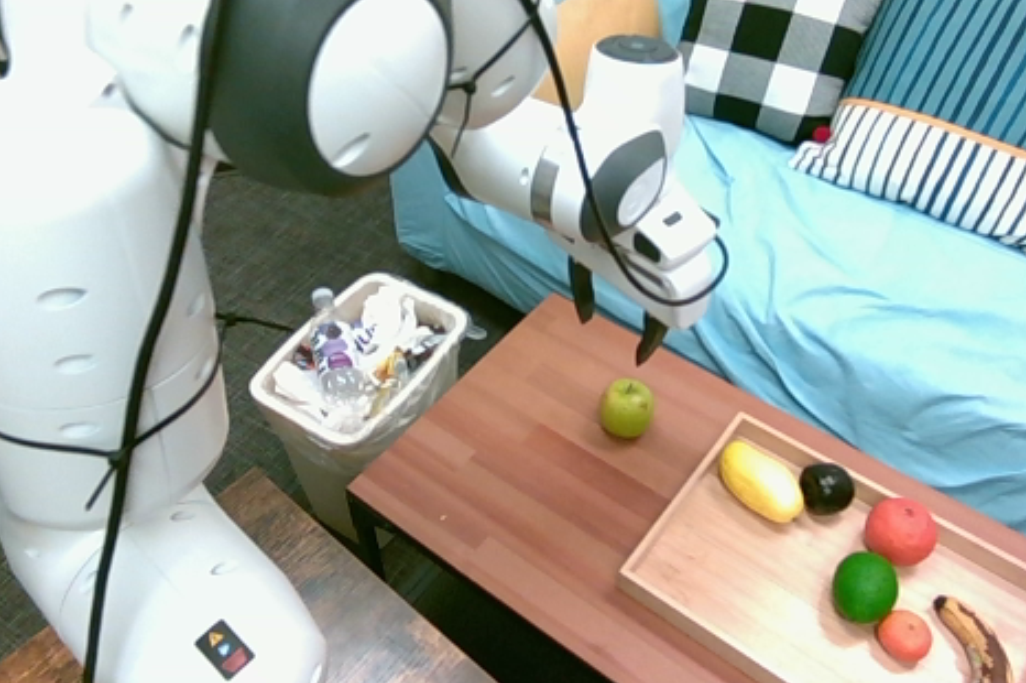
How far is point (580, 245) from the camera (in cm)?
90.3
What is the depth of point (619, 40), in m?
0.726
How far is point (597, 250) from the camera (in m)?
0.881
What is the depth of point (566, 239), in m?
0.918
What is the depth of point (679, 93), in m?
0.727
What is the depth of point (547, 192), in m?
0.695
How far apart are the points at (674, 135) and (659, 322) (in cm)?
20.6
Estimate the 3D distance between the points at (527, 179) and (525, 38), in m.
0.227
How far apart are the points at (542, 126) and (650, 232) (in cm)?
15.0
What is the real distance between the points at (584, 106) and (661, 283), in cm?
20.3
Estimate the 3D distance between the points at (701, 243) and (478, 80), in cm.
37.0
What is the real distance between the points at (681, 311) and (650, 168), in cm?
16.7
